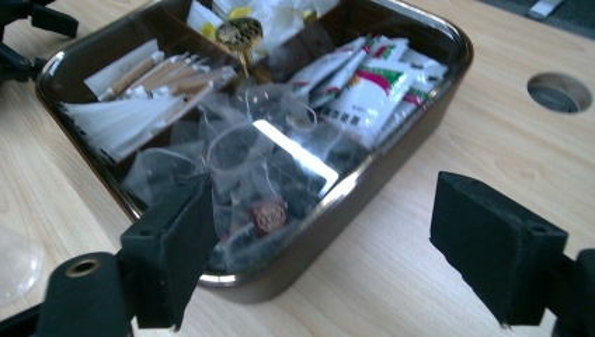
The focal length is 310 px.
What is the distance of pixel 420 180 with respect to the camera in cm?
23.3

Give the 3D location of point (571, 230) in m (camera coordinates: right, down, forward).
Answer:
(0.188, 0.042, 0.206)

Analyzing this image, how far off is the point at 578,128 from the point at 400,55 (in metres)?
0.159

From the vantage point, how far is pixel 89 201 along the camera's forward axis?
0.244m

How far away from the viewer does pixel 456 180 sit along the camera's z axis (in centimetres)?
8.5

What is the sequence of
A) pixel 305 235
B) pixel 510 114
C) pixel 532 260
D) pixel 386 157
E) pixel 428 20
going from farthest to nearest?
1. pixel 510 114
2. pixel 428 20
3. pixel 386 157
4. pixel 305 235
5. pixel 532 260

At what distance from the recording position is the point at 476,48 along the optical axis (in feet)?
0.987

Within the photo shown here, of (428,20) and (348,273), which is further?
(428,20)

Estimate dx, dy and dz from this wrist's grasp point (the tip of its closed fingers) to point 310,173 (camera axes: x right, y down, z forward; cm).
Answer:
(0.0, -0.6, 7.6)

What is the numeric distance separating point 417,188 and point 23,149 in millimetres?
346

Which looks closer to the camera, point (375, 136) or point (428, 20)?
point (375, 136)

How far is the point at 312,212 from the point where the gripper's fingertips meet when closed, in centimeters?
5.2

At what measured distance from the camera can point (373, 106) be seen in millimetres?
215

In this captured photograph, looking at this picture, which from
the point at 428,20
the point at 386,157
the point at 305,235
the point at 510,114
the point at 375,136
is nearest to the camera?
the point at 305,235

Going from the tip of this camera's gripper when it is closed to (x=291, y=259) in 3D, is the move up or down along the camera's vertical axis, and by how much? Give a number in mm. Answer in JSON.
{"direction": "down", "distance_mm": 40}

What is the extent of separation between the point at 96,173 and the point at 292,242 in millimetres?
127

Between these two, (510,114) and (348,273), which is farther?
(510,114)

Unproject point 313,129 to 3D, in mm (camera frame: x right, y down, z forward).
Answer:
(11, -25, 197)

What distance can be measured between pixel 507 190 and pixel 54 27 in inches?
18.89

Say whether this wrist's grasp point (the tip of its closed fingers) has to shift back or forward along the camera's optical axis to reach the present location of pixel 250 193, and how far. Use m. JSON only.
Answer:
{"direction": "forward", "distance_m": 0.066}

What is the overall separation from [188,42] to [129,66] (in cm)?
5.6

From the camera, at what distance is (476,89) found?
0.275m

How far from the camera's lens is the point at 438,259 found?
203 millimetres

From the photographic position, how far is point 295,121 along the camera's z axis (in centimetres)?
20.1

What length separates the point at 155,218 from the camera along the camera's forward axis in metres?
0.070

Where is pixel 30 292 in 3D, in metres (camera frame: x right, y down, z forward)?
(-0.185, 0.086, 0.211)

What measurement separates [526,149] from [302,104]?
0.184 meters
